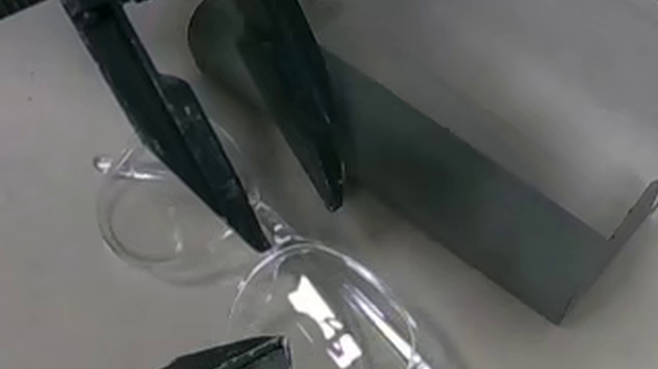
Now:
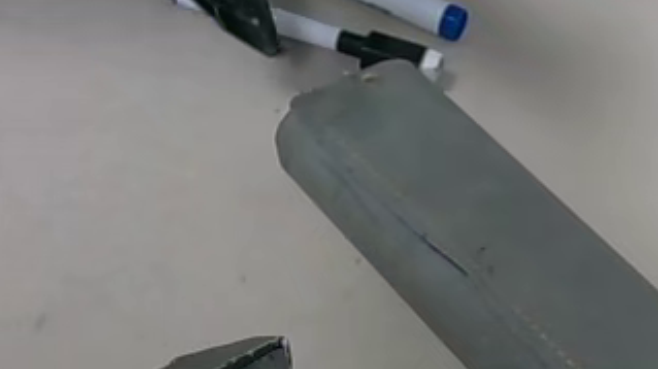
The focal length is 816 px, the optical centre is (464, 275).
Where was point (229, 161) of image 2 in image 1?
hidden
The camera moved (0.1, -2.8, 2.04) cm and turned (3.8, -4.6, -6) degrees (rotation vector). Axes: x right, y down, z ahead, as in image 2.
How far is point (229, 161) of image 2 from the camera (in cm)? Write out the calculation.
Same point in image 1: hidden, so can't triangulate
Depth ≈ 26.8 cm
